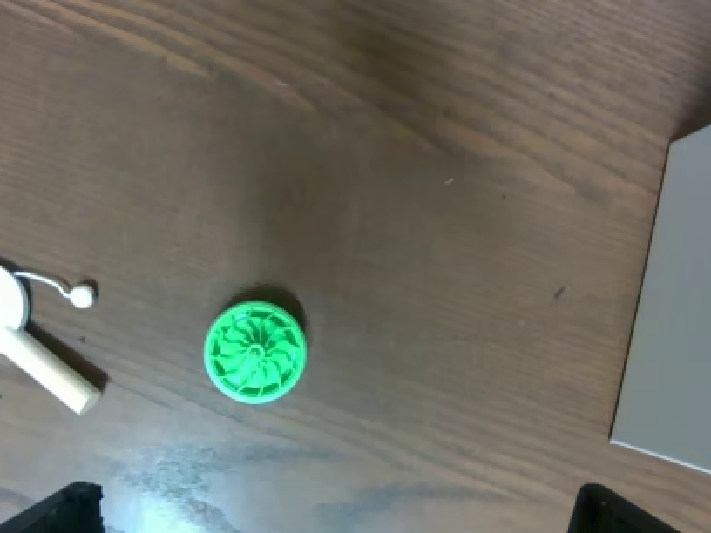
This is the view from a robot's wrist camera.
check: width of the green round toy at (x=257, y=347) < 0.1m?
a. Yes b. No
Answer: a.
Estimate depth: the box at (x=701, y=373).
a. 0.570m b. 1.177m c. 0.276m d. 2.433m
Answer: c.
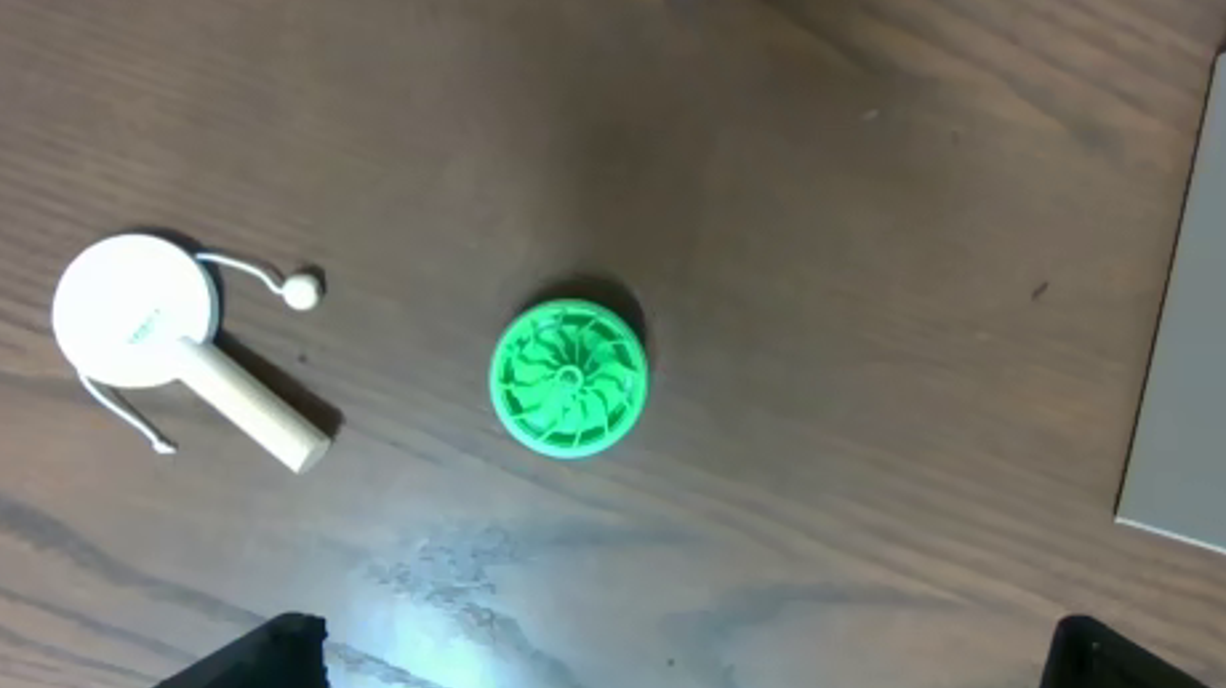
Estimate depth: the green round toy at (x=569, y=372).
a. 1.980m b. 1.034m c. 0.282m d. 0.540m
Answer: c.
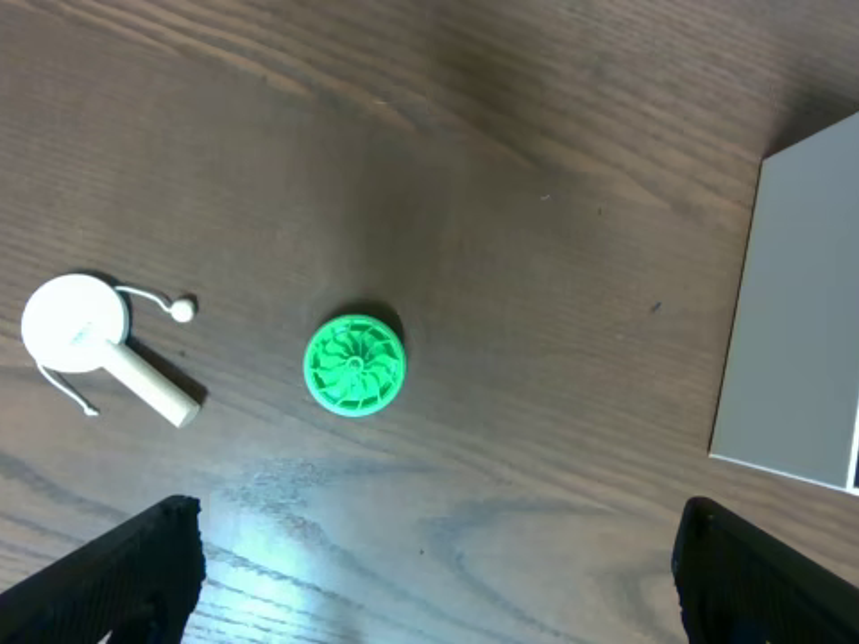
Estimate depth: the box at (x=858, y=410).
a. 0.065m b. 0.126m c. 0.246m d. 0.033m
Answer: c.
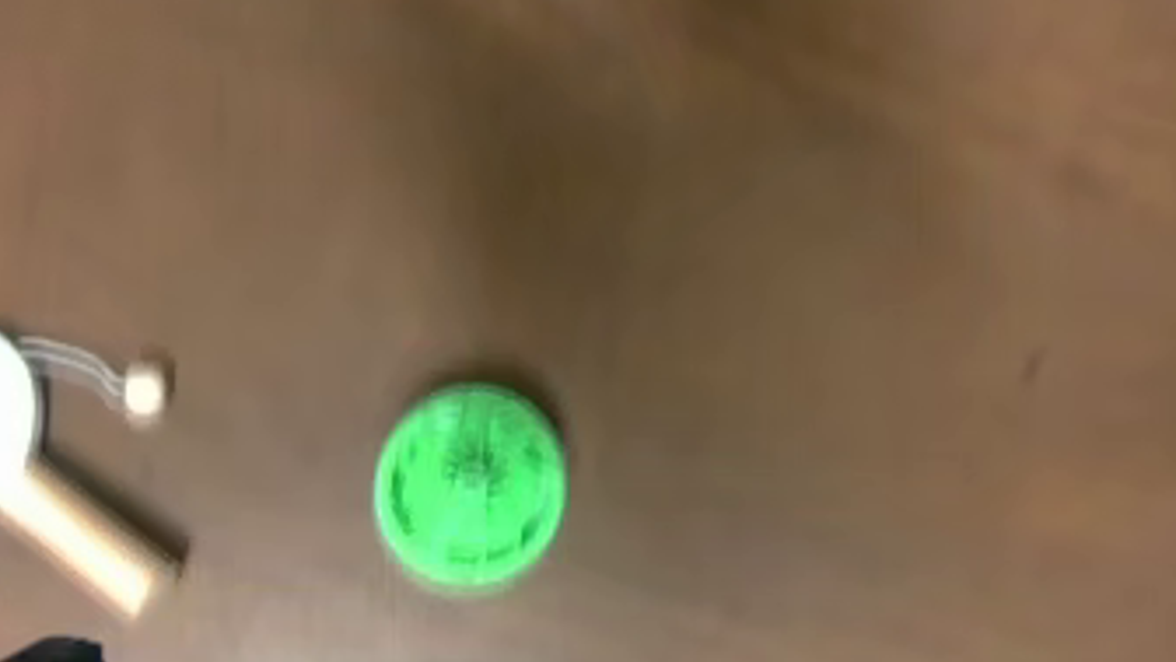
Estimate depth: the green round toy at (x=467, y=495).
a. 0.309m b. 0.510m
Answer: a.
